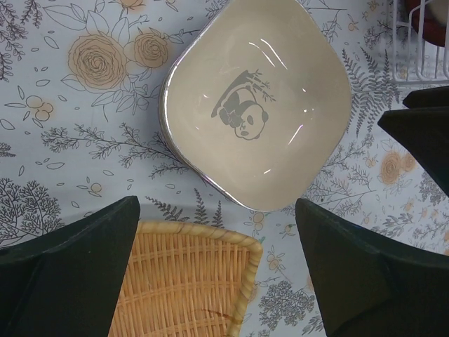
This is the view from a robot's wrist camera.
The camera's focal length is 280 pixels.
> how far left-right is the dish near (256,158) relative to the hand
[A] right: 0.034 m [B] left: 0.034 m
[A]
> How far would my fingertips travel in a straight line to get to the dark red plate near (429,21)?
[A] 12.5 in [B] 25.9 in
[A]
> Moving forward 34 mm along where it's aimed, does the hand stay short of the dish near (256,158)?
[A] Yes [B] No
[A]
